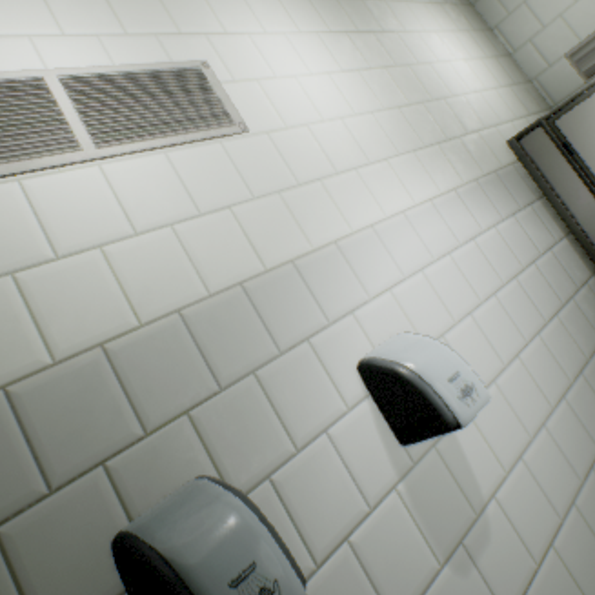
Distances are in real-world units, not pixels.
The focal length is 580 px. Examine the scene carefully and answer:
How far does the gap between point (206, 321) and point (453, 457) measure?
3.21 ft

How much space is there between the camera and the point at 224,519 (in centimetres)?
130

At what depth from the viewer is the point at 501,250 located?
2.87 m

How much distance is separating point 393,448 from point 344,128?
1360mm

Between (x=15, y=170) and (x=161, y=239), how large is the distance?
0.44 metres

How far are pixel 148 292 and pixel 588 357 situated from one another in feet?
7.30

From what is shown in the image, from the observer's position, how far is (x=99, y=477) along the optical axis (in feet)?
4.39

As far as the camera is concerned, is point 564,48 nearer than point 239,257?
No

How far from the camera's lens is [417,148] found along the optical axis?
283 cm

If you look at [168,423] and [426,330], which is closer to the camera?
[168,423]

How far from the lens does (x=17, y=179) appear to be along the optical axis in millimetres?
1483

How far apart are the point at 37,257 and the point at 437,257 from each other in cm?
166

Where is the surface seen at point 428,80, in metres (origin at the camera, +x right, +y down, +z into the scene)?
(0.74, -1.24, 3.24)

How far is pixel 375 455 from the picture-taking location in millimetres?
1861

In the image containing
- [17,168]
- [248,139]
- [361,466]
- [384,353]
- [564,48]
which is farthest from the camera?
[564,48]

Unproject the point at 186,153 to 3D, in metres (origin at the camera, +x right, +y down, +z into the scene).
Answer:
(-0.38, -0.49, 1.89)

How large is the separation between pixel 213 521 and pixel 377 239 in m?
1.34

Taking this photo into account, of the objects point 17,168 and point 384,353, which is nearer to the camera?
point 17,168

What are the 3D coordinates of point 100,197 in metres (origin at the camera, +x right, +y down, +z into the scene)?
(-0.57, -0.29, 1.62)

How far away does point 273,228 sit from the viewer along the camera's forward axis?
6.55 ft

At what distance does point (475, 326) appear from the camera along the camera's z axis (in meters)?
2.47

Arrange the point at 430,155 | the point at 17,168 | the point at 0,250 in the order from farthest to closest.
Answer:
the point at 430,155 → the point at 17,168 → the point at 0,250

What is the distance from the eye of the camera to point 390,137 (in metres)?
2.72
